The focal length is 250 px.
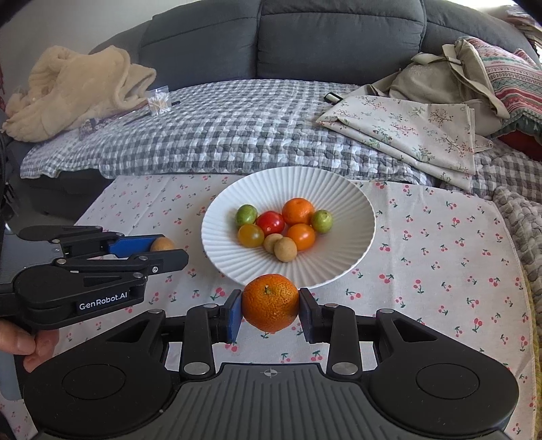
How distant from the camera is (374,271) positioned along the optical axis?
11.24 inches

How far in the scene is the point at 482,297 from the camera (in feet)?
0.723

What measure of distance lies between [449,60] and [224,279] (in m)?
0.730

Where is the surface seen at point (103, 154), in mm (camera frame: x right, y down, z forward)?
(-457, -218, 553)

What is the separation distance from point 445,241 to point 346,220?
5.84 inches

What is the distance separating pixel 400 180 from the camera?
0.354 metres

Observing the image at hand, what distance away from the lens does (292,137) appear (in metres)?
0.434

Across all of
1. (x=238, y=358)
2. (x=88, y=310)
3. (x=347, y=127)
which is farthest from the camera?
(x=347, y=127)

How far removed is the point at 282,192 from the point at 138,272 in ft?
0.858

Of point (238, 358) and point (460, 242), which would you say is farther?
point (460, 242)

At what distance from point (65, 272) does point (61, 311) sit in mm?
31

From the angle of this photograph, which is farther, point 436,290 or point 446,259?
point 446,259

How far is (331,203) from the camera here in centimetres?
34.3

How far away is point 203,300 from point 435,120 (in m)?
0.549

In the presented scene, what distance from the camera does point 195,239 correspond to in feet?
1.170

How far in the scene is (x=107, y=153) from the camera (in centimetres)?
54.9

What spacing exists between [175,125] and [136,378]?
1.907ft

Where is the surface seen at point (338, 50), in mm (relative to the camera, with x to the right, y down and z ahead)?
(215, -592, 635)

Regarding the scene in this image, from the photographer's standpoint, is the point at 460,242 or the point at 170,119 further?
the point at 170,119

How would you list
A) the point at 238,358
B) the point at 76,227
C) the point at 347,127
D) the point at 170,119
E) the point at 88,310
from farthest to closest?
the point at 170,119, the point at 347,127, the point at 238,358, the point at 76,227, the point at 88,310

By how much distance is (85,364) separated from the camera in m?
0.048

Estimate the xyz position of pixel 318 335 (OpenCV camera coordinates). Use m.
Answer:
(0.019, 0.040, 0.095)

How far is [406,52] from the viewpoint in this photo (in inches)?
22.03
